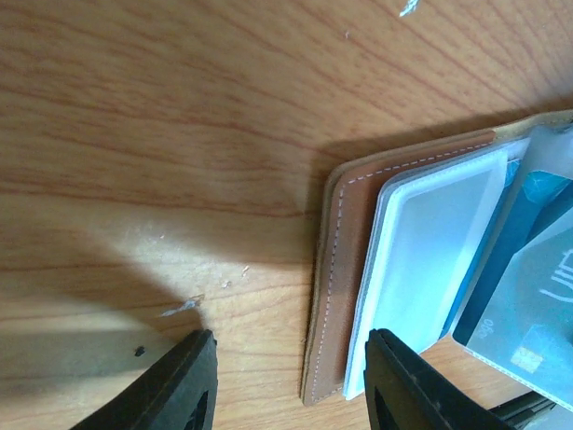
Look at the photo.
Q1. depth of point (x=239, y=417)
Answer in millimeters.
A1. 126 millimeters

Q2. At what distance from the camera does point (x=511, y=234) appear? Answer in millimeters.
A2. 127 millimeters

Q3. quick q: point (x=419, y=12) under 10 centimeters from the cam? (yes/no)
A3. yes

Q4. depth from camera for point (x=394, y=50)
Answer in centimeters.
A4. 7.9 centimeters

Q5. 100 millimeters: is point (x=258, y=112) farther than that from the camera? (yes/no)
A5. no

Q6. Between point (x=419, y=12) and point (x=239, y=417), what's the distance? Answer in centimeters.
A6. 13.2 centimeters

